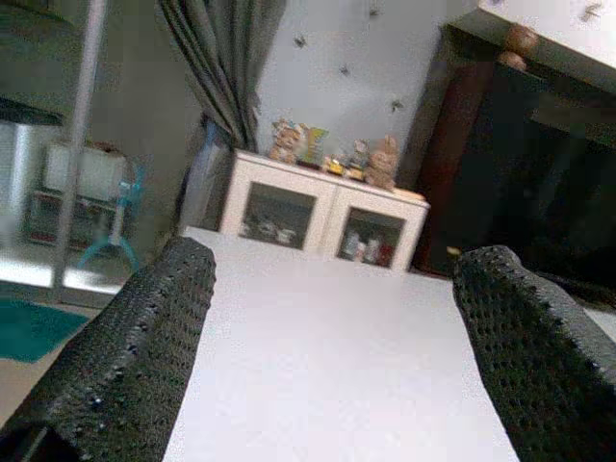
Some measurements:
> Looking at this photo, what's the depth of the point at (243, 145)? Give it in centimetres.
152 centimetres.
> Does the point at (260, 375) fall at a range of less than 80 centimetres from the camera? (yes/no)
Yes.
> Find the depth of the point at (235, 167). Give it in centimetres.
123 centimetres.
